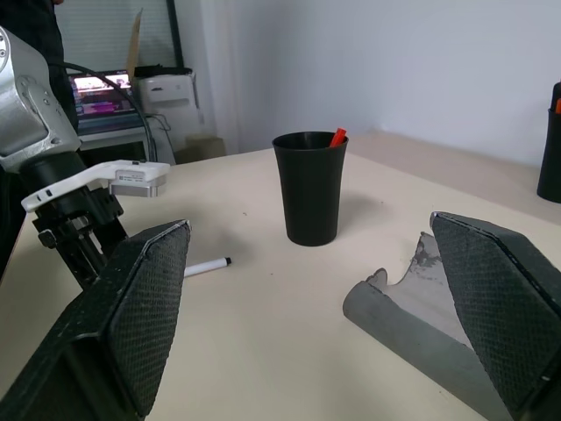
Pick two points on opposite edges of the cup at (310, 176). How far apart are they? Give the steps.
True span: about 13.4 cm
Opposite edges: (310, 132), (310, 246)
Span in pixels = 246 - 132 = 114 px
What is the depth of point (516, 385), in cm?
6.6
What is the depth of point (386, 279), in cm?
31.4
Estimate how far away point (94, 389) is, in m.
0.06
